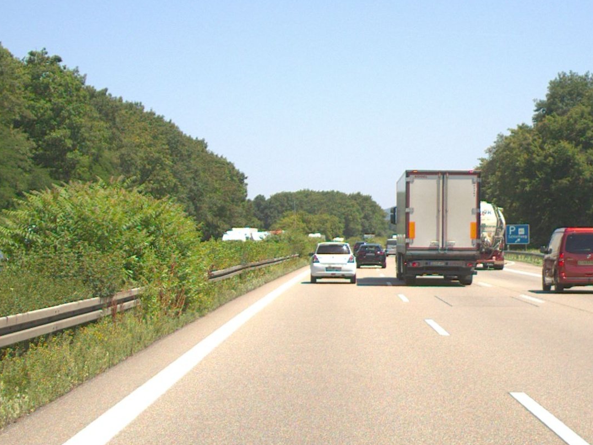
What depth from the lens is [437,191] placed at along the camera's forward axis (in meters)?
64.2

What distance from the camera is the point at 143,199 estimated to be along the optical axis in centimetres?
3577

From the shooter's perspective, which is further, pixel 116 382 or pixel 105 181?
pixel 105 181

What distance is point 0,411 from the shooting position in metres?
15.5

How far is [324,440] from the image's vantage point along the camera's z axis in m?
14.3

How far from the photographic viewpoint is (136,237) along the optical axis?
106ft

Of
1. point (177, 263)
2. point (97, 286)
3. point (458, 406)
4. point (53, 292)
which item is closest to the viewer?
point (458, 406)

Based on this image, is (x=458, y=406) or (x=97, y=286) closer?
(x=458, y=406)

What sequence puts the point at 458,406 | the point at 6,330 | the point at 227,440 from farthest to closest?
the point at 6,330, the point at 458,406, the point at 227,440

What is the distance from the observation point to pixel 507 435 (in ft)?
47.7

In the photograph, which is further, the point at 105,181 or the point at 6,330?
the point at 105,181

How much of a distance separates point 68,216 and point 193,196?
438 cm

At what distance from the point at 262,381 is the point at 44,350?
8.38 ft

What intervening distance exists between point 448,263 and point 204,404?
47358mm

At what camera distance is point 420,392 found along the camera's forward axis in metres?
18.7

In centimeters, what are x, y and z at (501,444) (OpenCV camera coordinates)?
(152, 163, 1391)

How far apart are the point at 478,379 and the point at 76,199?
1413 centimetres

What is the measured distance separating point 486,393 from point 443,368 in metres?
3.49

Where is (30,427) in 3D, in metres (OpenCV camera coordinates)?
(-2.12, 1.62, 15.06)

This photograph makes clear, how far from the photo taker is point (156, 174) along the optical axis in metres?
37.1

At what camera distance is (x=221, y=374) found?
20.8 meters

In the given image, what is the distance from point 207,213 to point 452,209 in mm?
26000

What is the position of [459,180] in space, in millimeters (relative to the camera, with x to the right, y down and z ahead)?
(5561, -1427, 64144)
